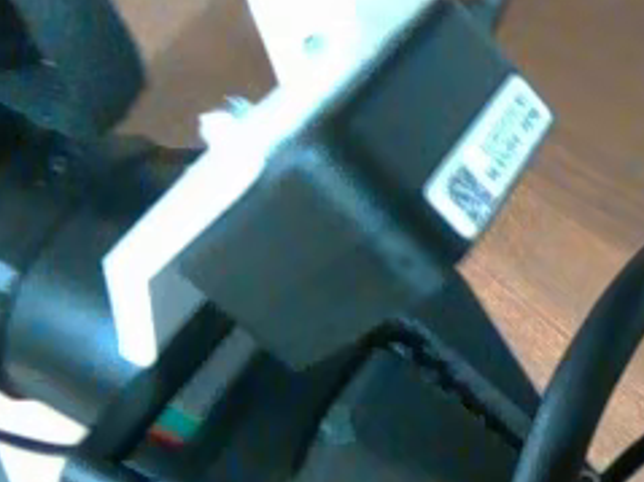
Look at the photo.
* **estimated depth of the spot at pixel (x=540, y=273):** 0.485m
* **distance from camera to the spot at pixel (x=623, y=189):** 0.483m
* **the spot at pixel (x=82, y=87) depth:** 0.177m
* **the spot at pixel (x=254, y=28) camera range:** 0.819m
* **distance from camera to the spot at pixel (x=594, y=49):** 0.559m
